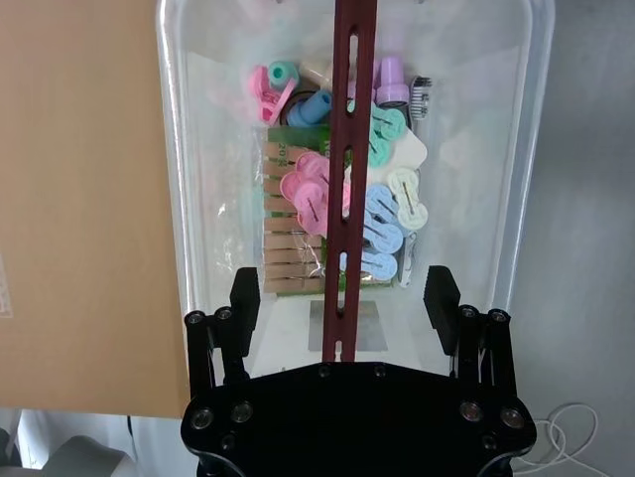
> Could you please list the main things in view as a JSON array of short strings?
["clear plastic bin", "black gripper", "dark red slotted bar", "pink clips", "blue clips", "green clips", "pale cream clip", "pack of wooden clothespins", "small purple object", "small blue object", "brown cardboard surface", "white cable"]
> What's the depth of point 457,37 in this frame?
10.1 in
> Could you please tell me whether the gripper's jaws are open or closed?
The gripper's two black jaws are open, with a wide gap between them.
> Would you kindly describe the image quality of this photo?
The photo is fairly evenly lit but a little soft, with some pale glare on the plastic surfaces.
> Measure the point at 351,119 to point 317,183, straight line.
5.2 in
> Which of point 570,453 and point 317,183 is at the greater distance from the camera?
point 570,453
> how far away is the point at 351,119 from the camera in this shot
7.1 in
